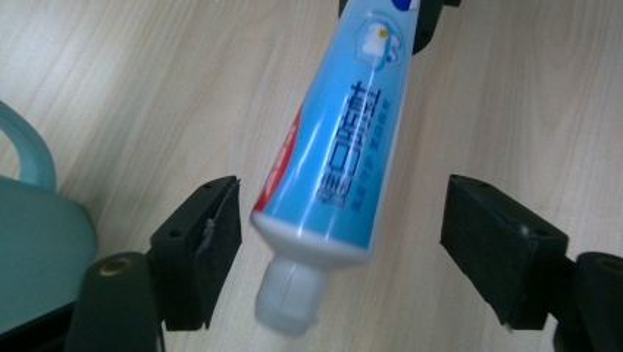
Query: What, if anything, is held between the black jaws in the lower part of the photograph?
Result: Nothing is held, as the jaws are open and apart from the tube.
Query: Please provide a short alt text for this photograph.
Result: A blue toothpaste tube with a white cap appears above a table, near a teal object.
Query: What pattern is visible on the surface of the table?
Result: A light wood grain
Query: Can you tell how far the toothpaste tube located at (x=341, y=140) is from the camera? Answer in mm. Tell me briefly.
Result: The camera is 81 millimeters from the toothpaste tube located at (x=341, y=140).
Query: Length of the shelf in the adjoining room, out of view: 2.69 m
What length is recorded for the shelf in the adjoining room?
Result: 2.69 m
